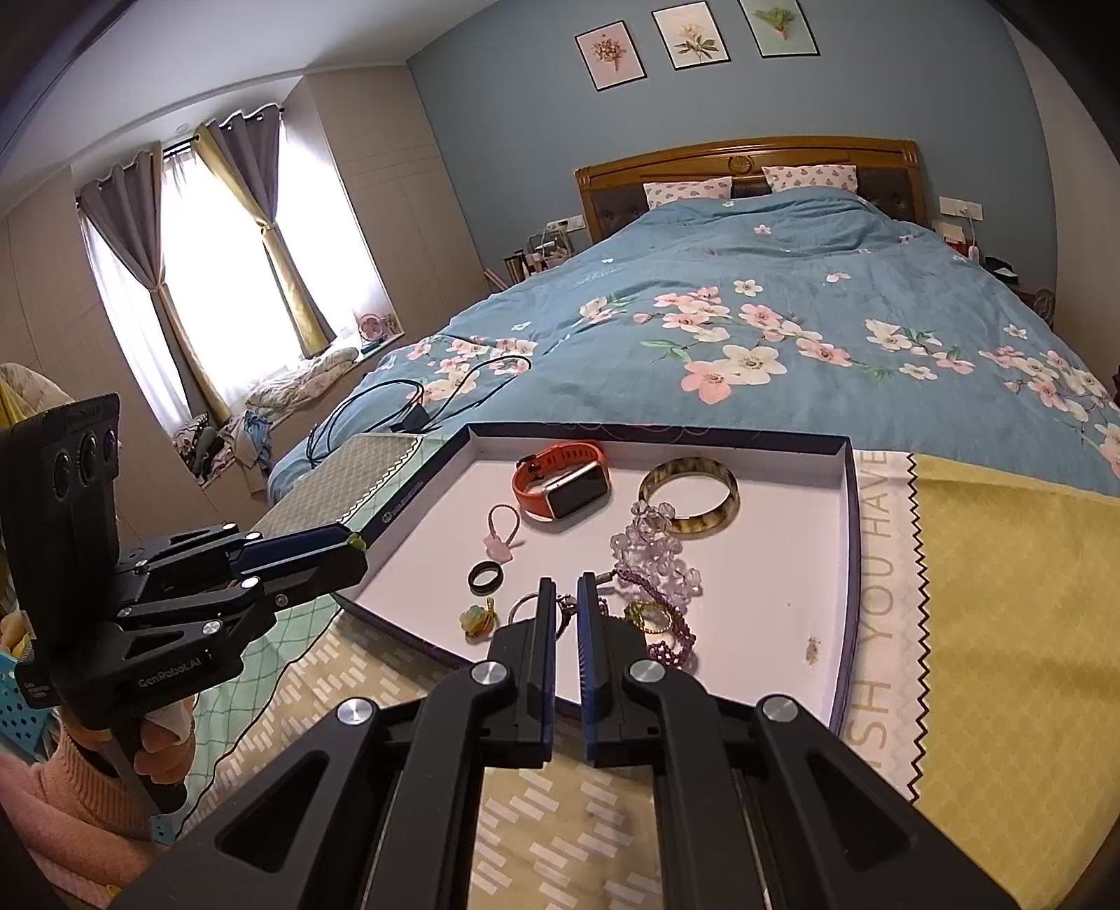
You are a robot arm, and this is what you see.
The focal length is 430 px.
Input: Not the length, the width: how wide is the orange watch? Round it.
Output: 6 centimeters.
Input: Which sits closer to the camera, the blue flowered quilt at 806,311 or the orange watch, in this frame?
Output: The orange watch.
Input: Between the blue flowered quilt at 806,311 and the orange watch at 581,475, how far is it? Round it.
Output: 67 centimeters.
